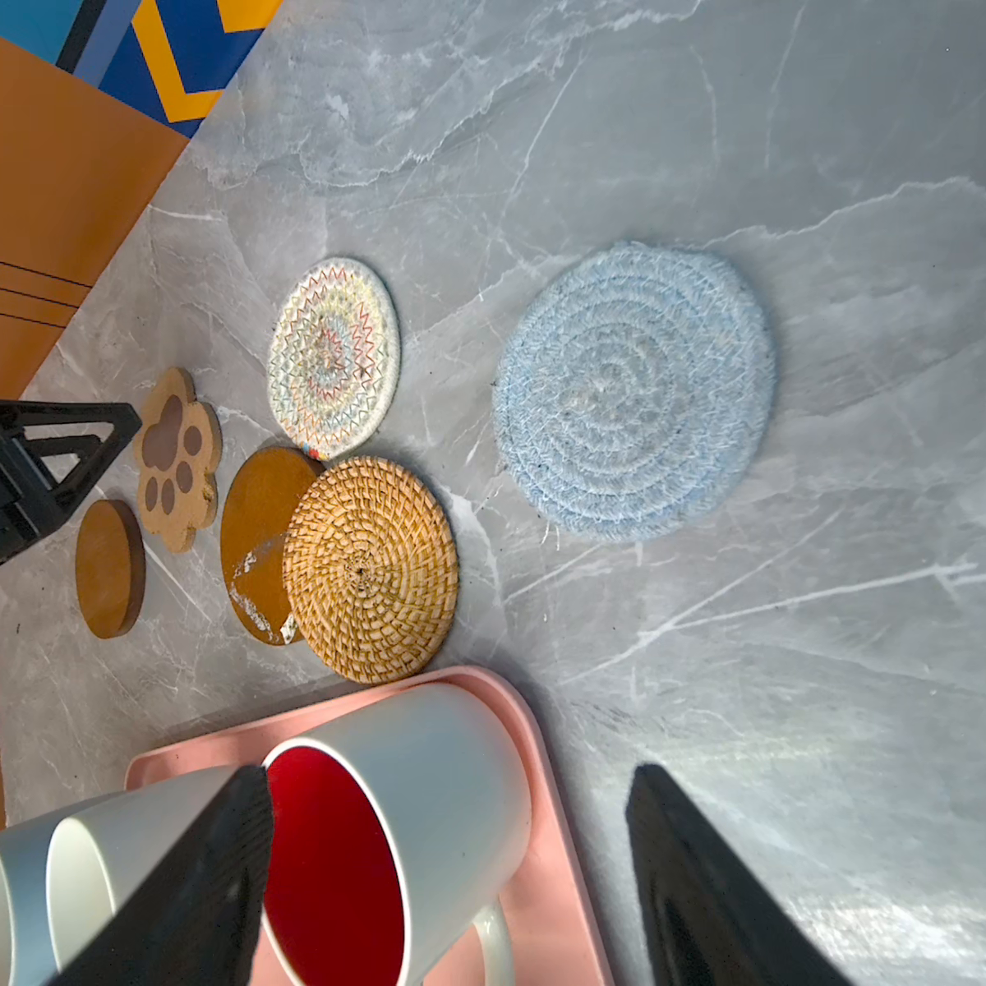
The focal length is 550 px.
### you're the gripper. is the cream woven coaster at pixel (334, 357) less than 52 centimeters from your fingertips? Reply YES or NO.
YES

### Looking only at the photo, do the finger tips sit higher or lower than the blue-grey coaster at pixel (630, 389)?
lower

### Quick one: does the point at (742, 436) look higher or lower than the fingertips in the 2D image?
higher

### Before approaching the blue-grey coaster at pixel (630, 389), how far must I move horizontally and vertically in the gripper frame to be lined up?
6.8 centimeters right, 2.1 centimeters up

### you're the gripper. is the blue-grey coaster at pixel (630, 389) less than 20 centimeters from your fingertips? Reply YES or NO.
YES

